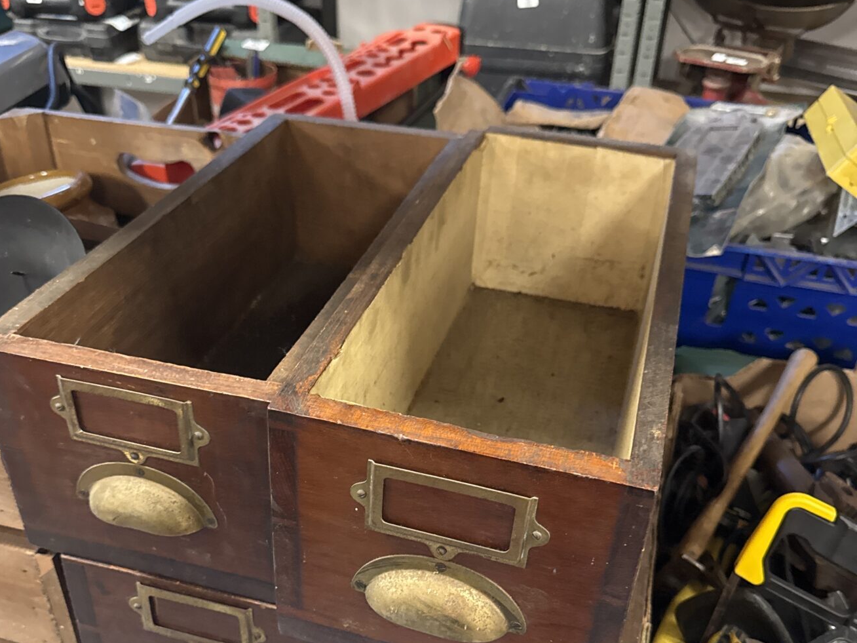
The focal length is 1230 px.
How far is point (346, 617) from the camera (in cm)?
96.6
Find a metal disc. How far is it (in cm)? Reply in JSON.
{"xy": [6, 256], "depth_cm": 113.9}
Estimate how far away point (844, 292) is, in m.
1.454
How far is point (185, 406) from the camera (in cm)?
91.5
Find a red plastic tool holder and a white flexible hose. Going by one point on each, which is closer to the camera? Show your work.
Red plastic tool holder: pixel (364, 74), depth ≈ 172.8 cm
White flexible hose: pixel (269, 6), depth ≈ 143.2 cm
Depths: 143.2 < 172.8
Closer: white flexible hose
